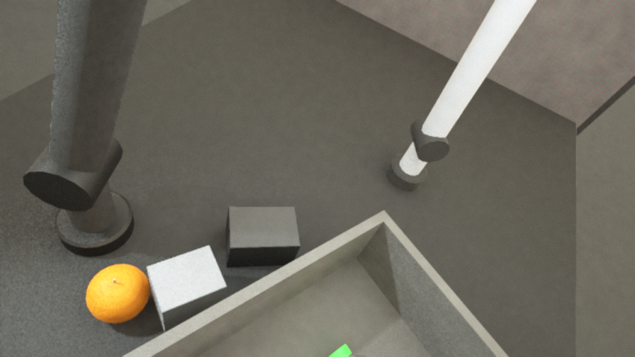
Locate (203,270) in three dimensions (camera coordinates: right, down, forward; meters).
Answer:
(-0.139, 0.111, 0.469)

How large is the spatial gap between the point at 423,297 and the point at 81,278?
1.500ft

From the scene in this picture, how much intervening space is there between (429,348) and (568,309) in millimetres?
305

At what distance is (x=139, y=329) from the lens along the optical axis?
0.491m

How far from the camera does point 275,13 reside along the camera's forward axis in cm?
102.5

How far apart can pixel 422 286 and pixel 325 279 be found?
0.482ft

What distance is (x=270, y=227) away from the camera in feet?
1.824

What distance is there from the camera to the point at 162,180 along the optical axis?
63.1 centimetres

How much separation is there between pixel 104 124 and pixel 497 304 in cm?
63.6

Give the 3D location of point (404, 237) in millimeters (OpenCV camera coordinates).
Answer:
(120, 82, 535)

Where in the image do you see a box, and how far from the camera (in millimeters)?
(186, 286), 452 millimeters

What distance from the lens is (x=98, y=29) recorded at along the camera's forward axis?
0.276 meters

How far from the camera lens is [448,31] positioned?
42.14 inches

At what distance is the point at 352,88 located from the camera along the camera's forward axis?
0.913 metres

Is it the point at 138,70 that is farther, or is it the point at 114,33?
the point at 138,70

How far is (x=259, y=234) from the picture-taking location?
0.545m

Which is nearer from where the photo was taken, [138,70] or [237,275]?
[237,275]

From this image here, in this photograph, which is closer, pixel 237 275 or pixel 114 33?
pixel 114 33
